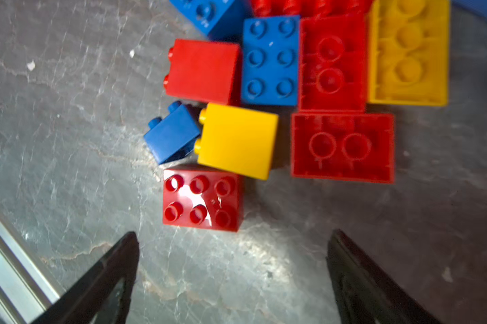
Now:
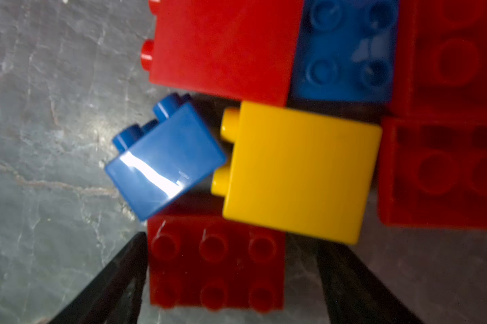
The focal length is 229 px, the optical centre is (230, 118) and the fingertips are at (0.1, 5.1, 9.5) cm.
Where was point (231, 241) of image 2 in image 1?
[205, 184]
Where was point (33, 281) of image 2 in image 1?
[101, 218]
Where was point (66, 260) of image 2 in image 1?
[120, 205]
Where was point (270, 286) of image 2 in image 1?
[227, 211]
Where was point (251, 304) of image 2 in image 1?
[215, 222]
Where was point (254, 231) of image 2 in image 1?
[218, 177]
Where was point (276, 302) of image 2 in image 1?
[231, 223]
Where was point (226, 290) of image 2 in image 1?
[202, 213]
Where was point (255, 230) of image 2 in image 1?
[218, 177]
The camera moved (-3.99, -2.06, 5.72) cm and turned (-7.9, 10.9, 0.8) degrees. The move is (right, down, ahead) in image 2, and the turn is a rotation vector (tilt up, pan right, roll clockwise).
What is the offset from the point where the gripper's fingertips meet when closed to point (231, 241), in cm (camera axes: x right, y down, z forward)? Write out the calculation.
In image 1: (205, 184)
Lens distortion: small
With the camera's turn undone = (205, 184) rotated by (7.9, -10.9, -0.8) degrees = (162, 153)
Disparity in y = 153 - 241 = -88 px
Pixels from centre = 153 - 118 = 35 px
Depth = (focal length * move down - pixels from centre * move ahead) / disparity = (229 * (-2.06) - 35 * 5.72) / (-88) = (-471.74 - 200.2) / (-88) = -671.94 / (-88) = 7.6 cm
Right of the camera ≈ 0.0 cm
Down from the camera ≈ 3.8 cm
Offset = (right, down, depth) - fingertips = (0.0, 3.8, 7.6) - (0.1, 5.1, 9.5) = (-0.1, -1.3, -1.9) cm
Would closing now pinch that exact spot? no
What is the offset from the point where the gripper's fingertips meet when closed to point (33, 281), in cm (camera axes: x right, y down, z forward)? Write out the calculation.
In image 1: (101, 218)
Lens distortion: small
With the camera's turn undone = (101, 218) rotated by (7.9, -10.9, -0.8) degrees = (47, 195)
Disparity in y = 195 - 281 = -86 px
Pixels from centre = 195 - 118 = 77 px
Depth = (focal length * move down - pixels from centre * move ahead) / disparity = (229 * (-2.06) - 77 * 5.72) / (-86) = (-471.74 - 440.44) / (-86) = -912.18 / (-86) = 10.6 cm
Right of the camera ≈ -9.1 cm
Down from the camera ≈ 7.1 cm
Offset = (right, down, depth) - fingertips = (-9.1, 7.1, 10.6) - (0.1, 5.1, 9.5) = (-9.2, 2.0, 1.1) cm
Would closing now pinch that exact spot? no
